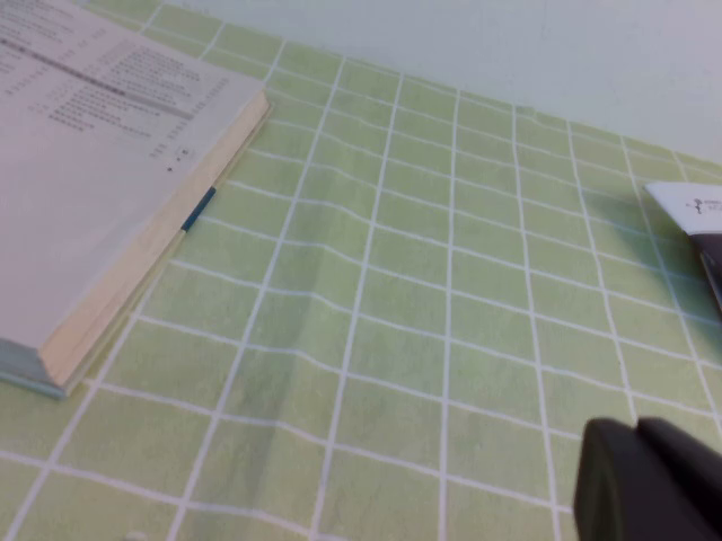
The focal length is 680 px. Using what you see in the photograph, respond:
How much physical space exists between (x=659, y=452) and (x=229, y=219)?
11.86 inches

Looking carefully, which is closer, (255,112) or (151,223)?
(151,223)

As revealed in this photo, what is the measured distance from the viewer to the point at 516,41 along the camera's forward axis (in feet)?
1.790

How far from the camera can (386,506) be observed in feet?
0.896

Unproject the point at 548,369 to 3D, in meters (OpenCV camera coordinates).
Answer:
(0.099, 0.043, 0.359)

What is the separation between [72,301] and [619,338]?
290mm

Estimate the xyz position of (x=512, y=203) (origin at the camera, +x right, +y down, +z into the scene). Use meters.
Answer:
(0.105, -0.057, 0.470)

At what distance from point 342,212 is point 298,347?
11.3 centimetres

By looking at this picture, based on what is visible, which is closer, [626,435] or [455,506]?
[626,435]

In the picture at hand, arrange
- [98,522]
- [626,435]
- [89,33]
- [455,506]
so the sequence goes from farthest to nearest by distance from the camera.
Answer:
[89,33], [455,506], [98,522], [626,435]

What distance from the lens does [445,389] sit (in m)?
0.327

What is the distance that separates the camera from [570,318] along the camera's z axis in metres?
0.394

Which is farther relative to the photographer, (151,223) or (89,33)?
(89,33)

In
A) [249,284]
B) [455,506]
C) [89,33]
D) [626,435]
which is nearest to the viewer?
[626,435]

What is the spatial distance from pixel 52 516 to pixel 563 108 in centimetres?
49.9

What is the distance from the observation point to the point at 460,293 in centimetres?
38.3

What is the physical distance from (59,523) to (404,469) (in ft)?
0.434

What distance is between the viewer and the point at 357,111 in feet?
1.647

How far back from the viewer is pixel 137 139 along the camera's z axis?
370 millimetres

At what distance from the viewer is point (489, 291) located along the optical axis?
1.285 ft

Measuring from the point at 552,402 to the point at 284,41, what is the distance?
36.4cm

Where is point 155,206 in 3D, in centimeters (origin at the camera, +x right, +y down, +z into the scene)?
(-9.9, -3.8, 33.2)

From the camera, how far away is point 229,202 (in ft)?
1.258
